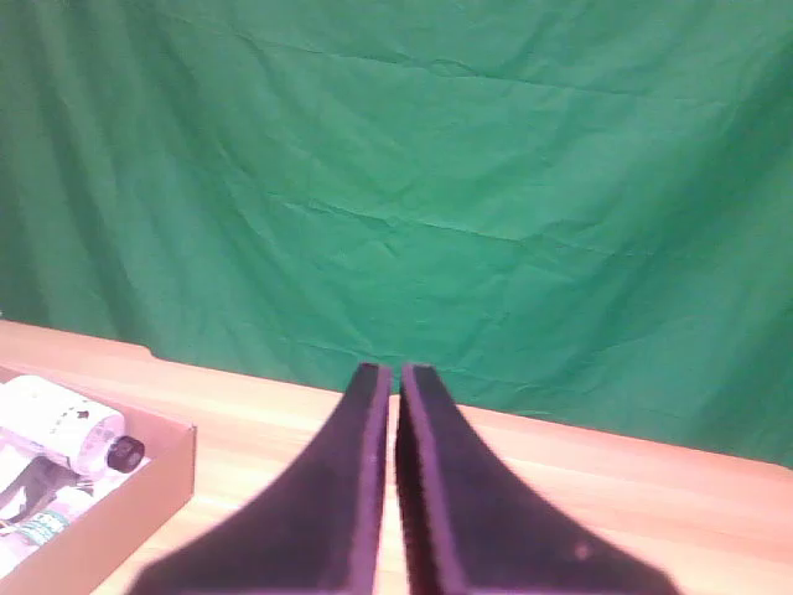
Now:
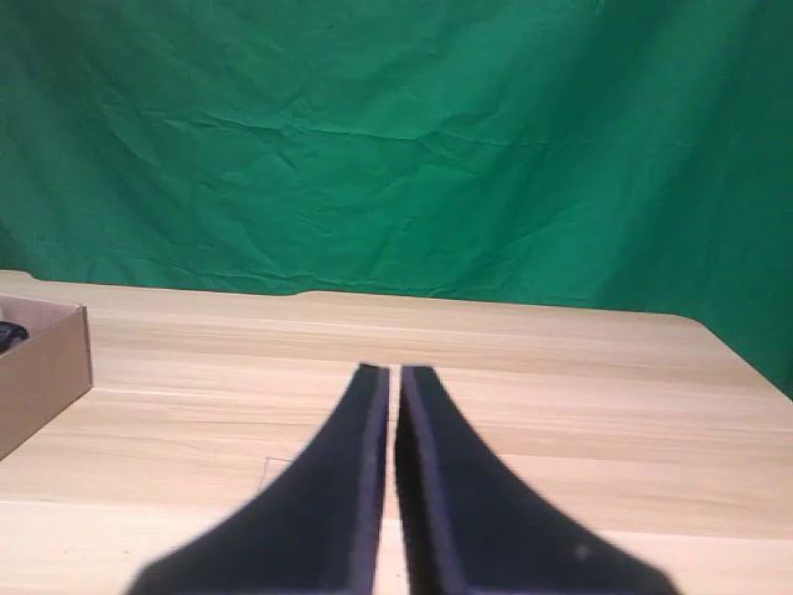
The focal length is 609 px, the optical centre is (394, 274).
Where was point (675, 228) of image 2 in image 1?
[791, 356]
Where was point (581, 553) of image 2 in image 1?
on the gripper
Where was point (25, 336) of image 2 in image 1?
[142, 452]
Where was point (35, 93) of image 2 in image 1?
[173, 170]
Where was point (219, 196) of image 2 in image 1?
[324, 275]
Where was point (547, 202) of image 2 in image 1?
[650, 314]
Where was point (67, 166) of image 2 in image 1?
[193, 235]
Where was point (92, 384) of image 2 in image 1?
[193, 494]
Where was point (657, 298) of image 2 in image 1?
[764, 425]
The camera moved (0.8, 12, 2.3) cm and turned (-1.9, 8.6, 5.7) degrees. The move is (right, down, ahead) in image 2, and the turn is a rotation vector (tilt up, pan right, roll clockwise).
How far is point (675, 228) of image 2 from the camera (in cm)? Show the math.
In image 1: (791, 356)
Lens distortion: small
Without the rotation = (791, 356) rotated by (1.9, -8.6, -5.7) degrees = (675, 298)
Disparity in y = 298 - 228 = 70 px
Pixels from centre = 298 - 274 = 24 px
Depth = (focal length × move down - pixels from centre × move ahead) / disparity = (609 × 12 - 24 × 2.3) / 70 = (7308 - 55.2) / 70 = 7252.8 / 70 = 103.6 cm
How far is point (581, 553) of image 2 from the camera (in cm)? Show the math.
In image 1: it moves with the camera, so can't triangulate
Estimated depth ≈ 6.1 cm
